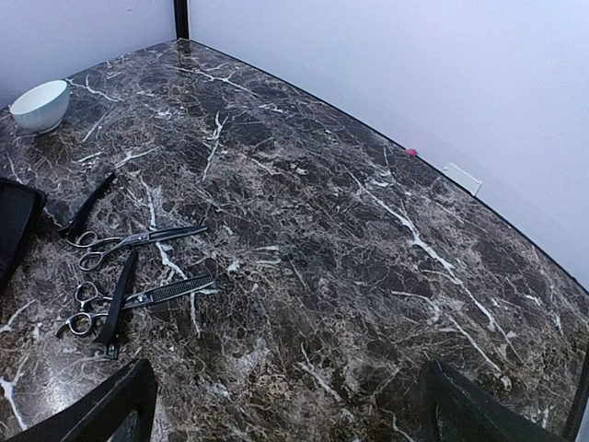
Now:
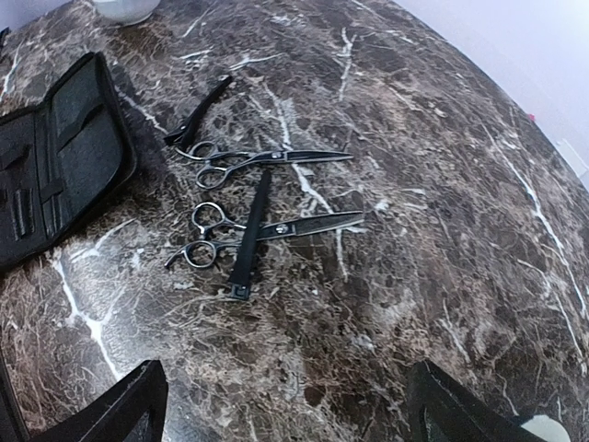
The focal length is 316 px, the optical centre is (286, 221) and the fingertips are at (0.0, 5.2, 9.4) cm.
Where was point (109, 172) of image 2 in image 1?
[13, 261]
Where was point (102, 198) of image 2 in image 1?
[9, 283]
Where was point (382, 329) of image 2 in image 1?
[236, 377]
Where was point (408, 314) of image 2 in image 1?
[262, 361]
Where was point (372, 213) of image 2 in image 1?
[224, 274]
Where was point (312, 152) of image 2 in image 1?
[171, 230]
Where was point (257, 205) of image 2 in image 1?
[122, 280]
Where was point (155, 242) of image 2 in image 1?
[50, 317]
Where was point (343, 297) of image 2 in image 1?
[197, 351]
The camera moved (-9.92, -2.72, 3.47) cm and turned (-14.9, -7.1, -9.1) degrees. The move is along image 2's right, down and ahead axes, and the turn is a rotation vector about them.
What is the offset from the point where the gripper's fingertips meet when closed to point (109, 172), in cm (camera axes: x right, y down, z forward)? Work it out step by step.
Match in image 1: (13, 261)
Lens distortion: too large to triangulate
Depth ≈ 23.7 cm
Right of the camera ≈ -15.0 cm
Down from the camera ≈ -4.2 cm
From the fingertips = (right, down, depth) − fingertips = (-15.0, -4.2, 23.7) − (0.0, 5.2, 9.4) = (-15.0, -9.4, 14.3) cm
If I closed now, would that point be between the fingertips? no
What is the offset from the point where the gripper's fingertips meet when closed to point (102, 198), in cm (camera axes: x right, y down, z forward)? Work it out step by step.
Match in image 1: (9, 283)
Lens distortion: too large to triangulate
Depth ≈ 23.5 cm
Right of the camera ≈ -15.5 cm
Down from the camera ≈ -2.0 cm
From the fingertips = (right, down, depth) − fingertips = (-15.5, -2.0, 23.5) − (0.0, 5.2, 9.4) = (-15.5, -7.2, 14.1) cm
If I closed now, would that point be between the fingertips? no
